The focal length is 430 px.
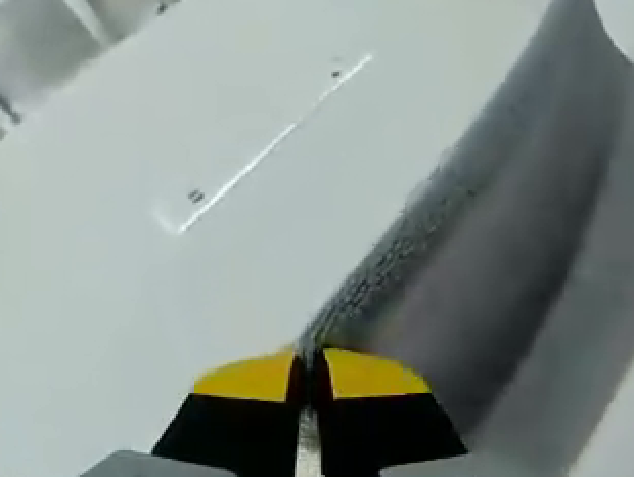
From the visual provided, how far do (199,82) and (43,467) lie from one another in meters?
0.486

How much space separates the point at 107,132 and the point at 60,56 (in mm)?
564

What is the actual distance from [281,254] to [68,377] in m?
0.213

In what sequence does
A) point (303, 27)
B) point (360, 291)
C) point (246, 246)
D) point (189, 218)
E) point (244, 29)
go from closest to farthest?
point (360, 291)
point (246, 246)
point (189, 218)
point (303, 27)
point (244, 29)

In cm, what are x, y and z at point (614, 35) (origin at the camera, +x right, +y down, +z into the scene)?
(31.9, -19.7, 34.2)

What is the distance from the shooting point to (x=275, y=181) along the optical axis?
1.231 feet

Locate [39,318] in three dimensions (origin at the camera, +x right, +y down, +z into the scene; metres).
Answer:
(-0.271, 0.092, 0.363)

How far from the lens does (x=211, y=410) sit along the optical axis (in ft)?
0.274

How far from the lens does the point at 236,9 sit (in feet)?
2.199

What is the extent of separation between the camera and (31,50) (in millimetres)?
823

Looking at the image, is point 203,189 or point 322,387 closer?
point 322,387

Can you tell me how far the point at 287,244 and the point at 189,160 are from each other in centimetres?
17.5

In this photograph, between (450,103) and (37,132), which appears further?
(37,132)

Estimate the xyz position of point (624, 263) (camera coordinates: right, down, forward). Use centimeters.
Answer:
(19.0, 2.5, 22.2)

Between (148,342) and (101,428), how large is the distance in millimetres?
81

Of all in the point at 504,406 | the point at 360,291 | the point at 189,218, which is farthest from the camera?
the point at 189,218

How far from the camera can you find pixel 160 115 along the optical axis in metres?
0.514

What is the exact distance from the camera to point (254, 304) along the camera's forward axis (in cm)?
30.5

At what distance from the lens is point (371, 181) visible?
0.339m

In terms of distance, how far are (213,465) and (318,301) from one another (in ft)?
0.732

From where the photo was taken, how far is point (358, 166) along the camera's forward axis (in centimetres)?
35.3

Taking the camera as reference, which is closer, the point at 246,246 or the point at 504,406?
the point at 504,406

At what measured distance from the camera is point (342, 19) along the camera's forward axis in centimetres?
52.5
